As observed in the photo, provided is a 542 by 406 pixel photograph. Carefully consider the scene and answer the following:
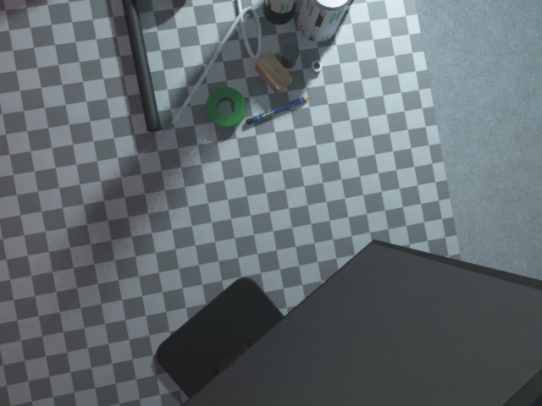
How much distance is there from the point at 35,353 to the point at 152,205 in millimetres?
322

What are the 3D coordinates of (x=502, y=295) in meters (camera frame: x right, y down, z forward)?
(0.172, 0.069, 0.261)

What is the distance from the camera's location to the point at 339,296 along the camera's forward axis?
1.541 feet

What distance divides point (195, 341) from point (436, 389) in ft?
1.56

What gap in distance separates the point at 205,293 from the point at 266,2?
20.48 inches

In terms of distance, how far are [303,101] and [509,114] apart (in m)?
1.11

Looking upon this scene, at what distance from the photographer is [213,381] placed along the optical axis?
52.7 centimetres

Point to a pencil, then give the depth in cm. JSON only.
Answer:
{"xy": [276, 110], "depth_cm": 63.8}

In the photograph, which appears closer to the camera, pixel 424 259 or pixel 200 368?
pixel 424 259

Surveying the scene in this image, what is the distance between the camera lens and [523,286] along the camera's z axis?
0.834 ft

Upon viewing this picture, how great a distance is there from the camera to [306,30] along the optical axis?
62.7 cm

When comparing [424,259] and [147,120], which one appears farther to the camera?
[147,120]

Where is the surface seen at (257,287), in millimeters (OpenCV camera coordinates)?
(-25, 151, 631)

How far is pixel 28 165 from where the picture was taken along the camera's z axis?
0.61 m

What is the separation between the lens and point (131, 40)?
1.990 ft

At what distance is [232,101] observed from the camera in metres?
0.63

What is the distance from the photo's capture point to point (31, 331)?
2.003 feet

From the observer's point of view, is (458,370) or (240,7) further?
(240,7)

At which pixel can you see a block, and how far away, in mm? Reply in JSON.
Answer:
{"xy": [273, 73], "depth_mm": 621}
